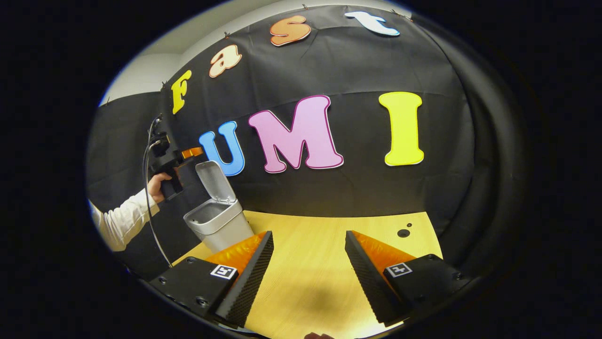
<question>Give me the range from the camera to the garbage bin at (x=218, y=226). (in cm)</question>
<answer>About 45 cm.</answer>
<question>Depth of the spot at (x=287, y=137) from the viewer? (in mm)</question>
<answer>About 545 mm.</answer>
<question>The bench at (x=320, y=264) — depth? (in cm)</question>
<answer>About 43 cm.</answer>
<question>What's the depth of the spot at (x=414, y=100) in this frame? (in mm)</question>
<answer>About 344 mm.</answer>
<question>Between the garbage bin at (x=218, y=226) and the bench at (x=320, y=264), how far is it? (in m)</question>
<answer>About 0.38 m.</answer>
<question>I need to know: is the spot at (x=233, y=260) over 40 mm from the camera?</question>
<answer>Yep.</answer>
